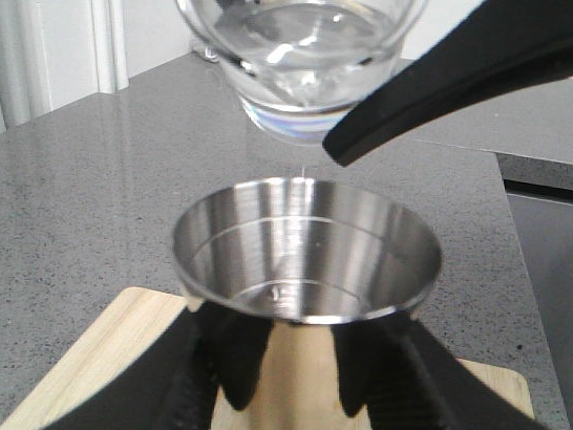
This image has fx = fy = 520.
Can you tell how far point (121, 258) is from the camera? Close to 44.3 cm.
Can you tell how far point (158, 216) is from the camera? Close to 50.8 cm.
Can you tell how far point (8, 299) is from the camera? Close to 38.8 cm.
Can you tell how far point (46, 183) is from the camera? Close to 54.9 cm.
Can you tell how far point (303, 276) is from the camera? Close to 11.5 cm.
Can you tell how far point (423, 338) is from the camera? Close to 9.4 cm.
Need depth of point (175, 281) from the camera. Point (175, 281) sits about 42.0 cm away.
